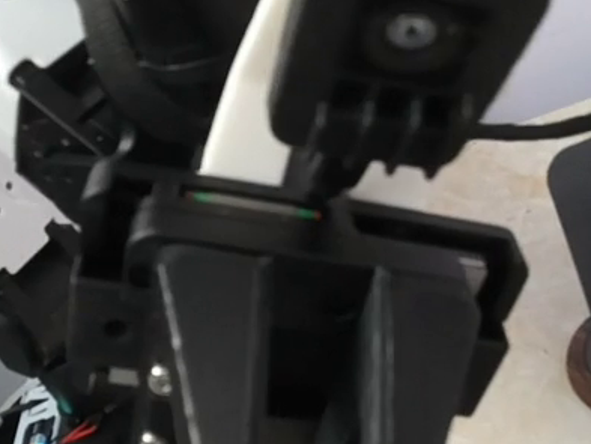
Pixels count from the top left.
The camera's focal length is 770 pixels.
the spot at pixel column 548, row 220 camera depth: 54.0 centimetres.
the spot at pixel column 51, row 223 depth from viewpoint: 45.6 centimetres.
the spot at pixel column 528, row 199 or the spot at pixel column 518, row 312 nearer camera: The spot at pixel column 518, row 312.
the spot at pixel column 277, row 417 z-depth: 17.2 centimetres.
